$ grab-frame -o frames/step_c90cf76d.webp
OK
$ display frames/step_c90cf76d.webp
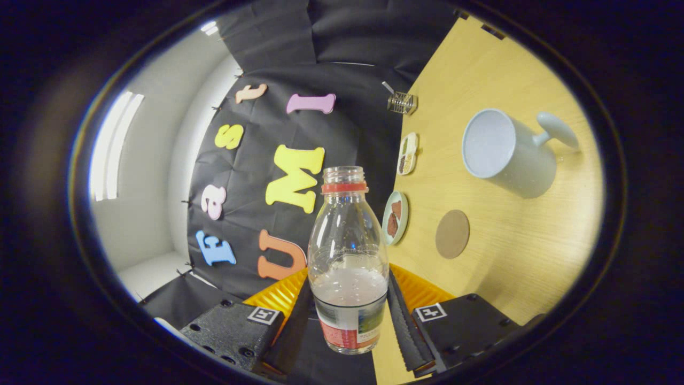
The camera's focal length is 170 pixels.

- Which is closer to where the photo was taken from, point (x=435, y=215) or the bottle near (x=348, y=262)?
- the bottle near (x=348, y=262)
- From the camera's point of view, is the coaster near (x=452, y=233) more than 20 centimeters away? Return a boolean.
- true
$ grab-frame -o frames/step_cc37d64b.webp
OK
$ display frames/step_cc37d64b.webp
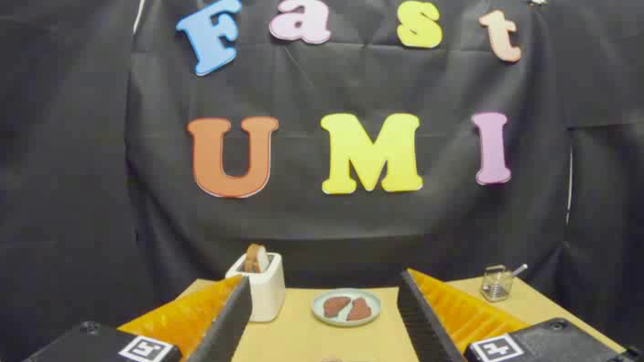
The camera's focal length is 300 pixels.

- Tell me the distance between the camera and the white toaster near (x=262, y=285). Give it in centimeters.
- around 70.1 centimeters
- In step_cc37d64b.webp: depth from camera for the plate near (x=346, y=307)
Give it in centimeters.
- around 78.8 centimeters
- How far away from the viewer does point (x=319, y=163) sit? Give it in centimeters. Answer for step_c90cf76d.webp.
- around 81.8 centimeters
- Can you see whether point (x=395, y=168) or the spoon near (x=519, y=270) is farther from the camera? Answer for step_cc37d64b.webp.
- point (x=395, y=168)
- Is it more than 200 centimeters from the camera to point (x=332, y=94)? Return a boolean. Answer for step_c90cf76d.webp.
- false
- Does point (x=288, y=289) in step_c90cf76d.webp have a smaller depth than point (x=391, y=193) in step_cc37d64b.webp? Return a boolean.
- true
